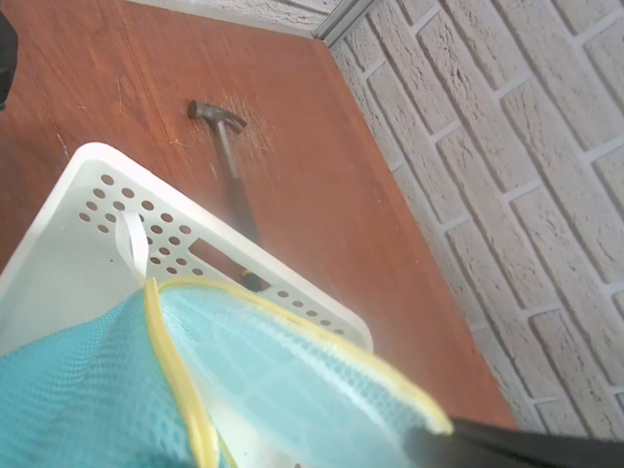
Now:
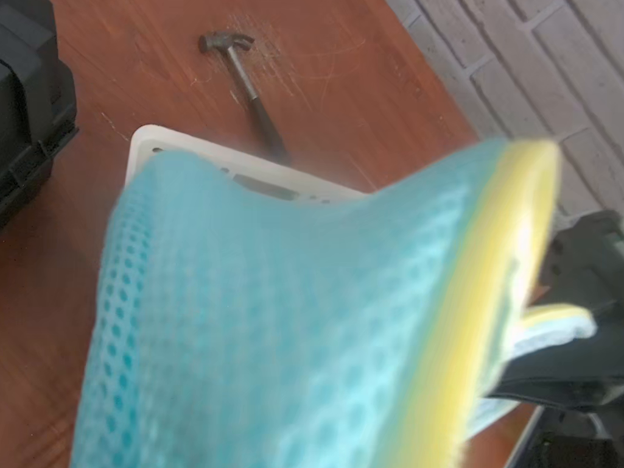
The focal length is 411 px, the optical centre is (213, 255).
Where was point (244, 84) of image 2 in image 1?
[227, 161]
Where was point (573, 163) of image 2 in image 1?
[541, 342]
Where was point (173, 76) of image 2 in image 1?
[152, 128]
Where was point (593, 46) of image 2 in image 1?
[567, 230]
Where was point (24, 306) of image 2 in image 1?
out of view
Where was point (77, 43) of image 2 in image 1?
[53, 59]
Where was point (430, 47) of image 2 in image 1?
[410, 195]
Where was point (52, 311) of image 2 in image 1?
out of view
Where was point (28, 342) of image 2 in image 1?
out of view
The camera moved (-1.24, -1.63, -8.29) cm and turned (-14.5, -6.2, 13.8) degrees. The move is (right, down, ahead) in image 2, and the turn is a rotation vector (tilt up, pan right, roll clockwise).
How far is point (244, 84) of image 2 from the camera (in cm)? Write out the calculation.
In image 1: (227, 161)
Lens distortion: small, but non-square pixels can throw off triangulation
Depth ≈ 48.0 cm
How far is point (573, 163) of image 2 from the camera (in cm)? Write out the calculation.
In image 1: (541, 342)
Lens distortion: small
Without the rotation = (541, 342) rotated by (14.5, 6.2, -13.8) degrees = (622, 146)
Parallax in x = 622 - 573 = 49 px
Pixels from centre = 622 - 213 = 409 px
Depth = (focal length · move right - pixels from centre · move ahead) / parallax = (411 · (-1.24) - 409 · (-8.29)) / 49 = (-509.64 - (-3390.61)) / 49 = 2880.97 / 49 = 58.8 cm
